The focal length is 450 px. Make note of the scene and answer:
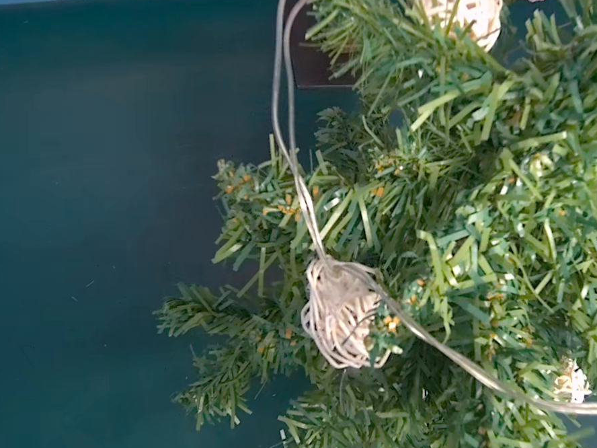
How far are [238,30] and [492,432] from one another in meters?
0.51

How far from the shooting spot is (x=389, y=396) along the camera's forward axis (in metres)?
0.19

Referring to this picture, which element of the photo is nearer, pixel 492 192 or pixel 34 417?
pixel 492 192

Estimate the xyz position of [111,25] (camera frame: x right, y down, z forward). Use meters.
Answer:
(-0.194, -0.200, 0.528)

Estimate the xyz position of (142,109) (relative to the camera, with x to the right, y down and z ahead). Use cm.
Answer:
(-15.1, -10.7, 48.6)

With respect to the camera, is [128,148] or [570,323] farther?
[128,148]

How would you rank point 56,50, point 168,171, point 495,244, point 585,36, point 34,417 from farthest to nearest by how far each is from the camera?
point 56,50, point 168,171, point 34,417, point 495,244, point 585,36

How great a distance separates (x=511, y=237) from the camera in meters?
0.13

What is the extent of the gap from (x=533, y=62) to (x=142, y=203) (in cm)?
38.3

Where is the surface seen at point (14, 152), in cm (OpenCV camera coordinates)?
(-24.8, -6.0, 45.6)

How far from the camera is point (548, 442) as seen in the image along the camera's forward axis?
136 mm

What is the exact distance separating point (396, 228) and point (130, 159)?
0.37 meters

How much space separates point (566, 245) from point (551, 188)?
2.4 cm

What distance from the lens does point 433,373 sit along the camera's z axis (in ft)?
0.54

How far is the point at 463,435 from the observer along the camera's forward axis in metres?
0.14

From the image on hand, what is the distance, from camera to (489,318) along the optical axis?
132 mm

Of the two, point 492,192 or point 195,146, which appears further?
point 195,146

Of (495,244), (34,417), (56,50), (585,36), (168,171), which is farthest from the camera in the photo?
(56,50)

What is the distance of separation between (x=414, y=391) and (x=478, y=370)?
0.05 meters

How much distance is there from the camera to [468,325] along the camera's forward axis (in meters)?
0.13

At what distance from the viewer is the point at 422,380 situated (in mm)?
171

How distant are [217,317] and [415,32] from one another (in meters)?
0.17

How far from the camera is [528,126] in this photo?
0.12 m
